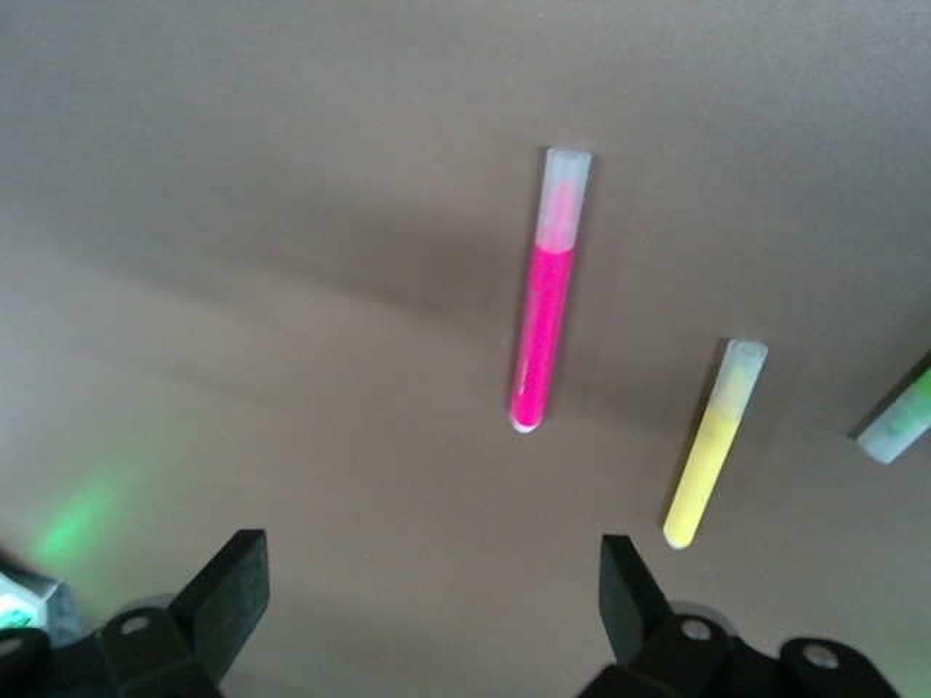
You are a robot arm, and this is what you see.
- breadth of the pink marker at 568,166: 15 mm
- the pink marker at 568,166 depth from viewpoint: 200 mm
